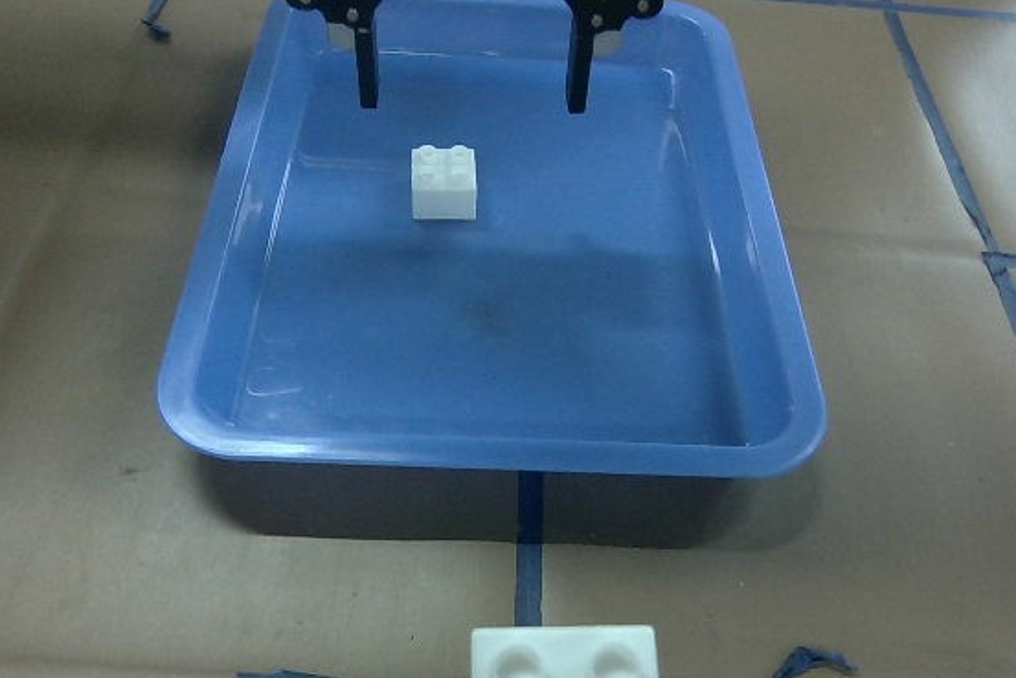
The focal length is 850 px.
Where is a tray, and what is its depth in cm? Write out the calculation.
Pixel: (609, 326)
Edge pixels: (207, 219), (782, 240)
Size in pixels = sqrt((782 - 207)^2 + (240 - 219)^2) = 575 px
True size ≈ 26.4 cm
Depth = focal length * true size / size in pixels = 850 * 26.4 / 575 = 39.0 cm
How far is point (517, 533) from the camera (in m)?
0.334
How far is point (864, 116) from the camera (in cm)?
51.0
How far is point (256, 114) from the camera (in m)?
0.433
